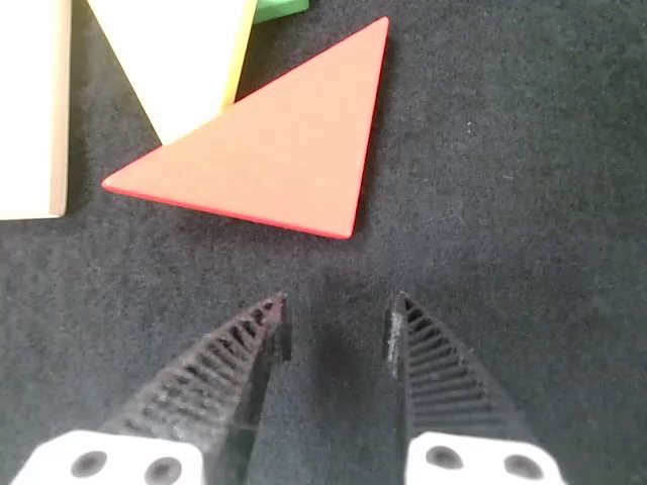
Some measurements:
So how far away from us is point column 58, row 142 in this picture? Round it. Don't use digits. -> fifteen centimetres
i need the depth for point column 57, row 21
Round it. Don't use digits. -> fifteen centimetres
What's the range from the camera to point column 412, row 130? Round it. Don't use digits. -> fourteen centimetres
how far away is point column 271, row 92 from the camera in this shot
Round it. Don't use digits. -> thirteen centimetres
